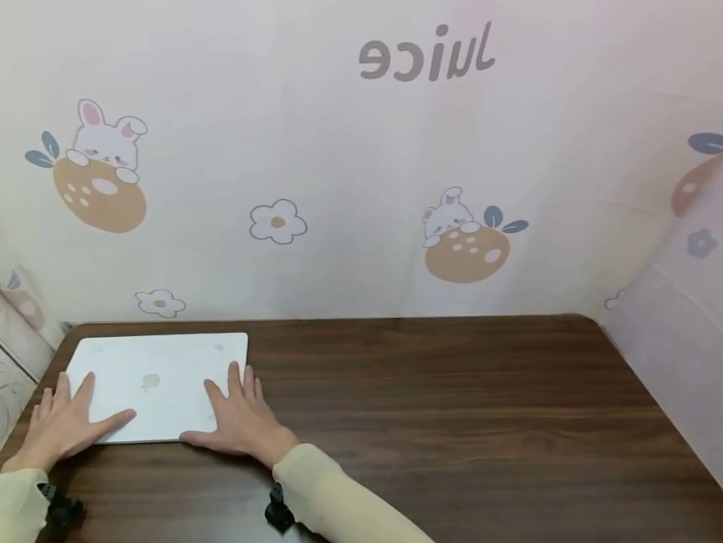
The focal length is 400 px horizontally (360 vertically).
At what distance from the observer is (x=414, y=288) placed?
737mm

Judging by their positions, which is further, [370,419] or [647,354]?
[647,354]

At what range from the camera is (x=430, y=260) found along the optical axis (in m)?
0.701

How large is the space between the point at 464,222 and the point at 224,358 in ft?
1.508

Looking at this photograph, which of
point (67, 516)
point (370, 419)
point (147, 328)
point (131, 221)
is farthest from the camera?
point (147, 328)

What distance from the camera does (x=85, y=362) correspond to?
619 mm

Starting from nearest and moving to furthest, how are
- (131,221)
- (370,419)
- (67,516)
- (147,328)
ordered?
(67,516)
(131,221)
(370,419)
(147,328)

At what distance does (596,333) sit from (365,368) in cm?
43.8

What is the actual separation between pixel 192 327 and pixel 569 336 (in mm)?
699

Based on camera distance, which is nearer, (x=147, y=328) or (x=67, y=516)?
(x=67, y=516)

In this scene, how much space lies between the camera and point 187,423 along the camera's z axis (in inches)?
21.17

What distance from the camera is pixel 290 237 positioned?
61.9cm

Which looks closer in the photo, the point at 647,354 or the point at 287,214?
the point at 287,214

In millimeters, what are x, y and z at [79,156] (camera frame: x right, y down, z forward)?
(-356, -163, 468)

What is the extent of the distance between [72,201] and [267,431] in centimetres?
45.0

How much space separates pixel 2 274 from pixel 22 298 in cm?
6.1

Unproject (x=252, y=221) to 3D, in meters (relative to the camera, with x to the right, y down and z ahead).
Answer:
(-0.167, -0.086, 0.602)

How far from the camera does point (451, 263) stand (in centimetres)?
70.7

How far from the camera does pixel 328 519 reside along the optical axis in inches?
16.27

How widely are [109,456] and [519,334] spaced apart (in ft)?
2.363

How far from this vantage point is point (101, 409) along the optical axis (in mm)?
552

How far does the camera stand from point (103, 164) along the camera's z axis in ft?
1.575

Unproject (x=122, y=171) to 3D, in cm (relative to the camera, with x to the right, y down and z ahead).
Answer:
(-30.9, -14.5, 48.9)
